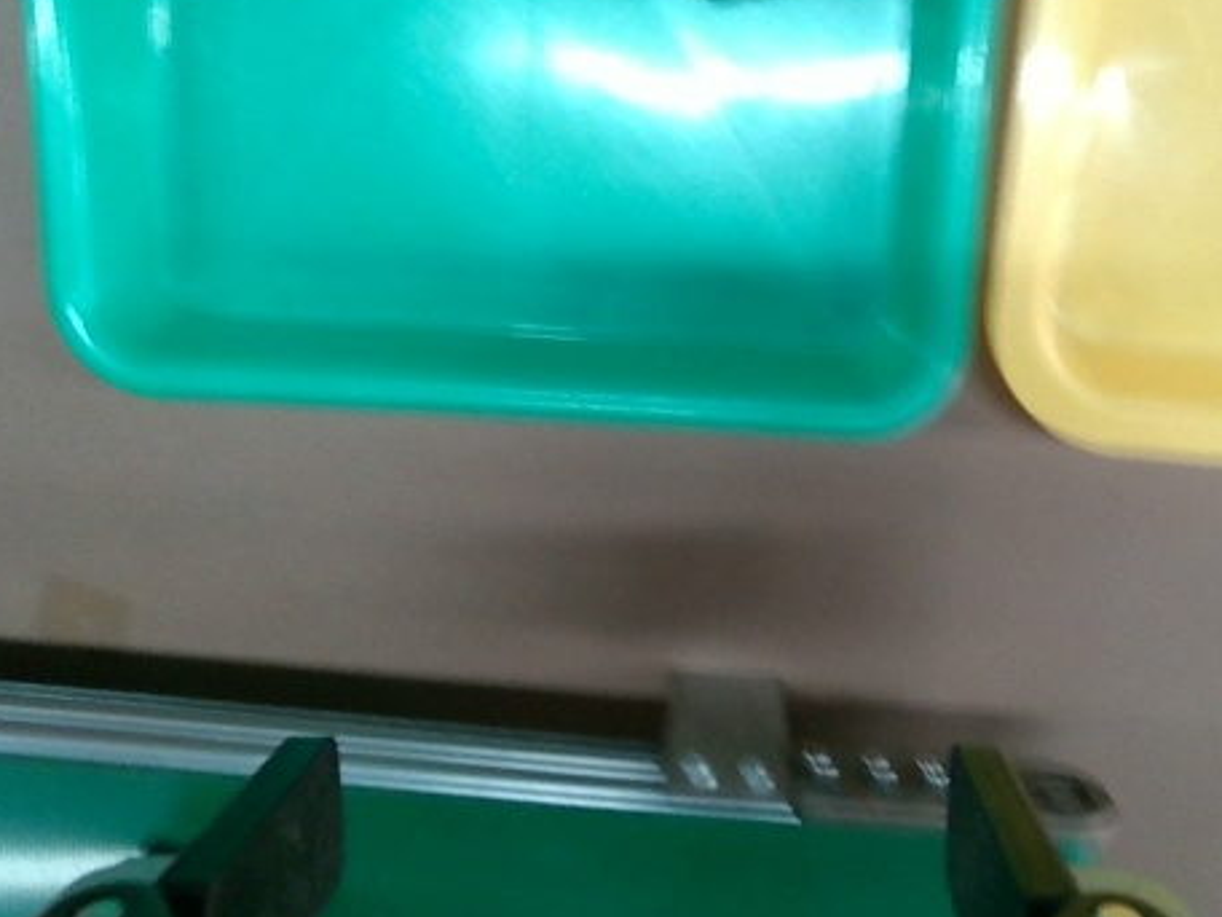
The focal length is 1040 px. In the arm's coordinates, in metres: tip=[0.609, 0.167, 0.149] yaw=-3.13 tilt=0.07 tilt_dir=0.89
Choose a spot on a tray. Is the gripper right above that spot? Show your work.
Tray: at (408, 132)
Spot straight below the gripper: (703, 507)
Offset right in the image ≈ -0.082 m
Offset up in the image ≈ 0.111 m
Image right, in the arm's axes = (cos(yaw), sin(yaw)) = (cos(-3.13), sin(-3.13)) = (-1.000, -0.012)
Image up, in the arm's axes = (-sin(yaw), cos(yaw)) = (0.012, -1.000)
Move = offset right × image right + offset up × image up = -0.082 × (-1.000, -0.012) + 0.111 × (0.012, -1.000) = (0.083, -0.110) m
New position = tip + move = (0.609, 0.167) + (0.083, -0.110) = (0.692, 0.057) m
Length of the move = √(0.083² + (-0.110)²) = 0.138 m
Lined up (within 0.02 m)? 0.138 ≥ 0.02, so no
